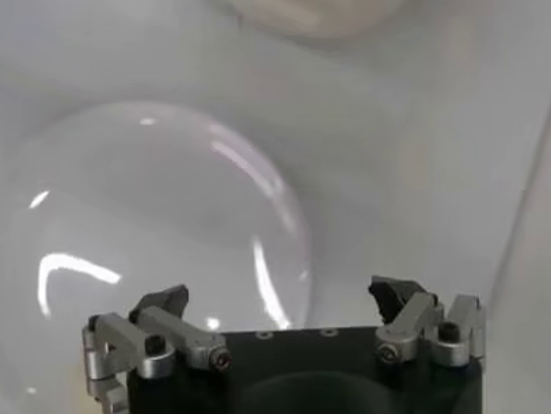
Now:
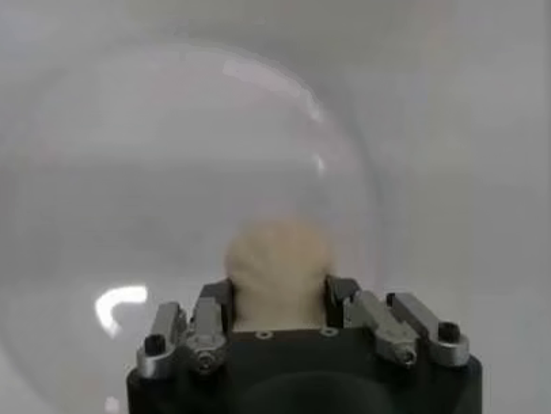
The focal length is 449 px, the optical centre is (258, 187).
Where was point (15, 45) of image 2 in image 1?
[64, 60]
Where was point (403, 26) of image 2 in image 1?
[397, 144]
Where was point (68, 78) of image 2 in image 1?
[97, 100]
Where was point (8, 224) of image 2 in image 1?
[6, 205]
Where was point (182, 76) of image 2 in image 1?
[189, 130]
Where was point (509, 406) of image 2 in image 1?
out of view
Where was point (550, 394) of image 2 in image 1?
out of view
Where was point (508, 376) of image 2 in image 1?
out of view
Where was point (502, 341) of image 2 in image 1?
out of view
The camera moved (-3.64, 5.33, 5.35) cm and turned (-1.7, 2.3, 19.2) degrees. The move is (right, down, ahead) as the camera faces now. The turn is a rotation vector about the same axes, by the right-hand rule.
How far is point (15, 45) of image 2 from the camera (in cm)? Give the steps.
Same point in image 1: (64, 60)
Lens distortion: small
Corrected for the turn = (64, 60) rotated by (1.7, -2.3, -19.2) degrees = (7, 119)
Disparity in y = 119 - 45 = 74 px
Pixels from centre = 119 - 187 = -68 px
Depth = (focal length * move down - pixels from centre * move ahead) / disparity = (449 * 5.33 - (-68) * 5.35) / 74 = (2393.17 - (-363.8)) / 74 = 2756.97 / 74 = 37.3 cm
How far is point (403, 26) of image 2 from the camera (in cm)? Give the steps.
Same point in image 1: (397, 144)
Lens distortion: small
Corrected for the turn = (397, 144) rotated by (1.7, -2.3, -19.2) degrees = (355, 91)
Disparity in y = 91 - 26 = 65 px
Pixels from centre = 91 - 187 = -96 px
Depth = (focal length * move down - pixels from centre * move ahead) / disparity = (449 * 5.33 - (-96) * 5.35) / 65 = (2393.17 - (-513.6)) / 65 = 2906.77 / 65 = 44.7 cm
